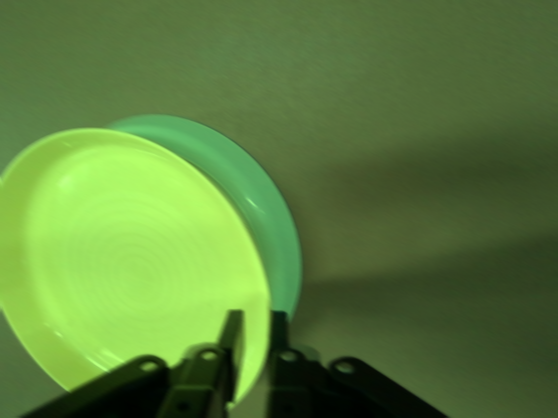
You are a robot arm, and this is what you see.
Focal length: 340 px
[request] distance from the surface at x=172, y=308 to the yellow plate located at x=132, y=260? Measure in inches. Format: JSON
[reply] {"value_in": 1.5}
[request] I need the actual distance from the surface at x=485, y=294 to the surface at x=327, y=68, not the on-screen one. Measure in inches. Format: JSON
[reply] {"value_in": 5.7}
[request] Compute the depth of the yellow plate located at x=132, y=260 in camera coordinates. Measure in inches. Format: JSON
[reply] {"value_in": 8.1}
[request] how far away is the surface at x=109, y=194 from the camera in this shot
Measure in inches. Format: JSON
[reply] {"value_in": 7.6}
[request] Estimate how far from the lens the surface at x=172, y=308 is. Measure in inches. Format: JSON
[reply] {"value_in": 8.1}
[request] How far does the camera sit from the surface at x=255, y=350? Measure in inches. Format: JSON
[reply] {"value_in": 7.0}
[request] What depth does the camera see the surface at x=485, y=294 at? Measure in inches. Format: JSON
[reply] {"value_in": 7.0}
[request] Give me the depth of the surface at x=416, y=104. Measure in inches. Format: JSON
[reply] {"value_in": 6.5}
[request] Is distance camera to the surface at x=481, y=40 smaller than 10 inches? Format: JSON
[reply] {"value": true}
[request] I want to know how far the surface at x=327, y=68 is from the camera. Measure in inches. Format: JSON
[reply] {"value_in": 6.8}
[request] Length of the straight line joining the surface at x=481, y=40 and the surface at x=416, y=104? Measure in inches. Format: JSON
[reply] {"value_in": 1.5}
